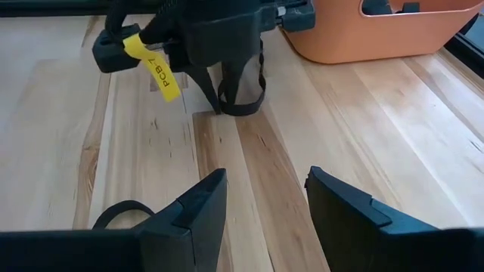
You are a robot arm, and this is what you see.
The approach depth from the fingertips to the orange basket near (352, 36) is about 22.1 centimetres.
In the wrist camera view, aligning the jaws with the orange basket takes a move of 11.5 centimetres right and 6.4 centimetres up.
